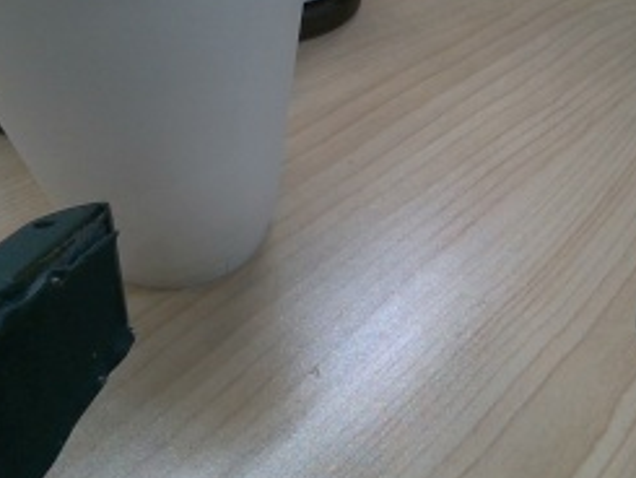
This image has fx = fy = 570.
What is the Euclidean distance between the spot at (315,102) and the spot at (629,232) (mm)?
Around 128 millimeters.

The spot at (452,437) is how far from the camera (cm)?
It's 14.2 centimeters away.

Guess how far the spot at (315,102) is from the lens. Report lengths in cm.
23.0 centimeters or so.

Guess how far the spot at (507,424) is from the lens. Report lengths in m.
About 0.145 meters.

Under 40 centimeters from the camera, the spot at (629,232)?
Yes.

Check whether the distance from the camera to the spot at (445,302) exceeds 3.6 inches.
Yes.

